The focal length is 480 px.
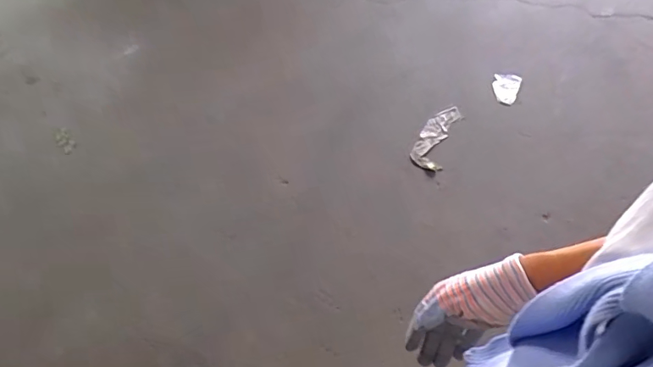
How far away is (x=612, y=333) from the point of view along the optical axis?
19.0cm

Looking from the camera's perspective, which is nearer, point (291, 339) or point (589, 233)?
point (291, 339)

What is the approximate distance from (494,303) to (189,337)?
111.6 centimetres

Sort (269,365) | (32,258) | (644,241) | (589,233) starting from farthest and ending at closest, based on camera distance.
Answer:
(589,233), (32,258), (269,365), (644,241)

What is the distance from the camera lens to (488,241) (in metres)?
1.916

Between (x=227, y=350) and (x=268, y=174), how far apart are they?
0.602 m

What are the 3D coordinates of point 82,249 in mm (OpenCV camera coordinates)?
(-895, 243, 1740)

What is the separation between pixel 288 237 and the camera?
66.69 inches

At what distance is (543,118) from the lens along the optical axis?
1.880 meters

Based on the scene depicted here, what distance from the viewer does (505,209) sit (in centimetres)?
189.7

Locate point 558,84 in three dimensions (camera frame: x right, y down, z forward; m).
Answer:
(0.935, -0.399, 1.925)

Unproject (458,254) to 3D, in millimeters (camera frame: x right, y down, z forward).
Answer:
(527, 284, 1907)

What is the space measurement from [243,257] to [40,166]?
0.883 meters

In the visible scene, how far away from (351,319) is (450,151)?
0.724 m

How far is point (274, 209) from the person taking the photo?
1629 mm

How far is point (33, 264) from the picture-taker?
5.534ft

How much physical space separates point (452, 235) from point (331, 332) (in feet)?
2.380

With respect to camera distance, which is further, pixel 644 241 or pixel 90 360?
pixel 90 360

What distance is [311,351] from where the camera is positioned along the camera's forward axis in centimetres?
130.1

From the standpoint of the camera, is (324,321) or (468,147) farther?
(468,147)

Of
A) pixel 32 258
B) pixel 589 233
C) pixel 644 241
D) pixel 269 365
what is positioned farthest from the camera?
pixel 589 233

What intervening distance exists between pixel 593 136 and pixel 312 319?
138.1 cm

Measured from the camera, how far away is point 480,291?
46.6cm
